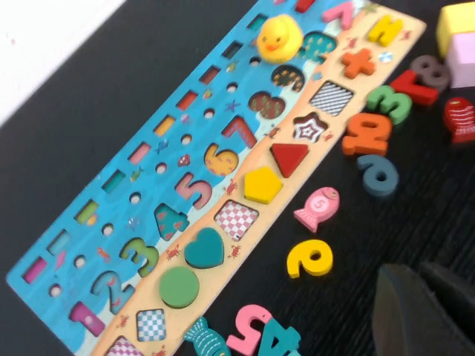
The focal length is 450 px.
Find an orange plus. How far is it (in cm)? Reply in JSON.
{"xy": [358, 62], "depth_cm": 45.7}
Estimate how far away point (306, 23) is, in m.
0.51
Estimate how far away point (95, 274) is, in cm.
41.6
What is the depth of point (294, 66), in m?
0.48
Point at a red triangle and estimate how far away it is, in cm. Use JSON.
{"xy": [289, 157], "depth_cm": 42.2}
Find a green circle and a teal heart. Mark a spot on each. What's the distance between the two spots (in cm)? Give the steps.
Green circle: at (179, 286), depth ≈ 38.7 cm
Teal heart: at (204, 248), depth ≈ 39.9 cm
Offset in the image plane ≈ 3.7 cm
Depth offset = 39.9 − 38.7 = 1.2 cm
Total distance = √(offset in the image plane² + depth offset²) = √(3.7² + 1.2²) = 3.9 cm
